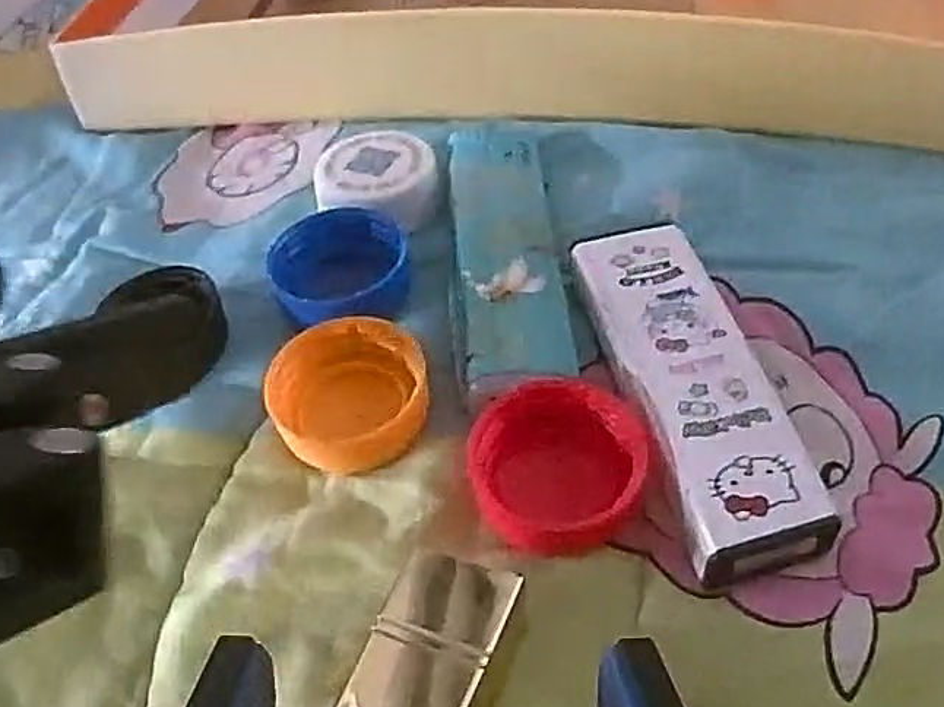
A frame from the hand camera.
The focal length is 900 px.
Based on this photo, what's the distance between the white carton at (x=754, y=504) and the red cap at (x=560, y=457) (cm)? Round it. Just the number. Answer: 4
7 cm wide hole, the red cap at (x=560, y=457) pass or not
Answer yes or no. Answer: Yes
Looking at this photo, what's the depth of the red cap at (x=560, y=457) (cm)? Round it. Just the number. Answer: 16
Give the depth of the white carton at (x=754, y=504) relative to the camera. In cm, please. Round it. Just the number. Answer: 14
